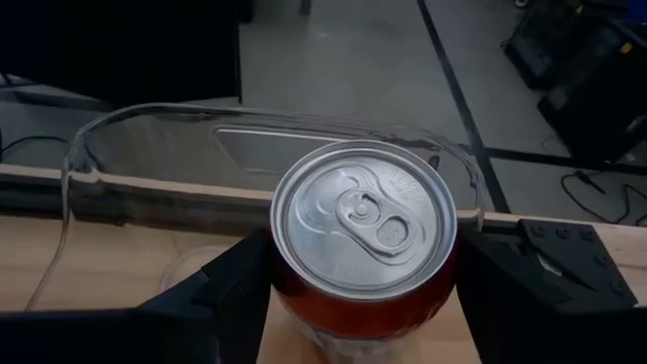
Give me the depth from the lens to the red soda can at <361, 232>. 9.1 centimetres
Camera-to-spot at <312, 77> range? 177.0 centimetres
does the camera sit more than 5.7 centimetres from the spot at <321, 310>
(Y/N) Y
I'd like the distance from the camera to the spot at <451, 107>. 177.1 centimetres
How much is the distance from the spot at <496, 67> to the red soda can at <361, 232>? 243.3 centimetres
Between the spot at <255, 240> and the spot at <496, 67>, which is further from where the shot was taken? the spot at <496, 67>
